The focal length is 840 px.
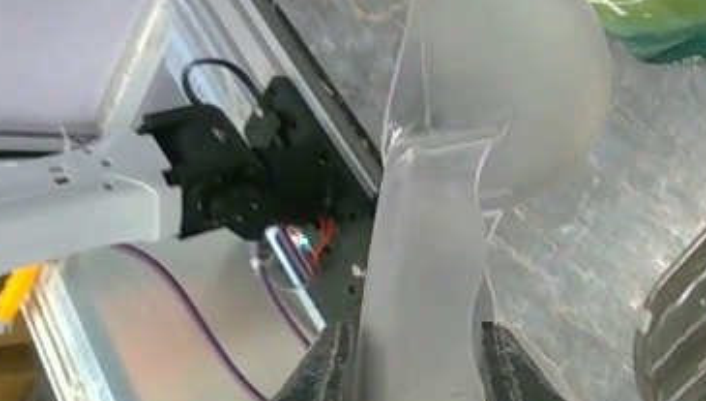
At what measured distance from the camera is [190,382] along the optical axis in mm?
837

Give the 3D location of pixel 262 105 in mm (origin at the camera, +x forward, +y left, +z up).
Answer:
(722, 75, 79)

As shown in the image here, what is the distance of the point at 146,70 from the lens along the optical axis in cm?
88.1

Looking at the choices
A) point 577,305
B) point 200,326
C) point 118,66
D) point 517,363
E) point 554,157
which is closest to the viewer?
point 517,363

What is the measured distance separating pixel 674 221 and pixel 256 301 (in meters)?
0.40

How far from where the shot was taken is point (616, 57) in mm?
487

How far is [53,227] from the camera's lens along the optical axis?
525mm

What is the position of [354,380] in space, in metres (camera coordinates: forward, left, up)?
(0.124, -0.001, -0.027)

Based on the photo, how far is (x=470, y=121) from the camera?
0.16 m

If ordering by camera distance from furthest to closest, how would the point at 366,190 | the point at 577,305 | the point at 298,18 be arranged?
the point at 298,18
the point at 366,190
the point at 577,305

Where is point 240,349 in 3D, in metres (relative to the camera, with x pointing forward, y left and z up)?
(0.770, 0.101, -0.137)

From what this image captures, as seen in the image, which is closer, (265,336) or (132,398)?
(265,336)

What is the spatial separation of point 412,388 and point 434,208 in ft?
0.12

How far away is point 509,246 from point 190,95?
1.286 ft

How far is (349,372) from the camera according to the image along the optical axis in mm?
120

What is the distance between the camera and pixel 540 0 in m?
0.16

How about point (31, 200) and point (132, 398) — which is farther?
point (132, 398)

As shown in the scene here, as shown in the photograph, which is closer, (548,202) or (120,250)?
(548,202)

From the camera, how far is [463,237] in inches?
5.69

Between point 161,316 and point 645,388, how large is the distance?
0.59 m

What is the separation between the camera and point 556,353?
52.3 cm

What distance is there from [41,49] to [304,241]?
36.2cm
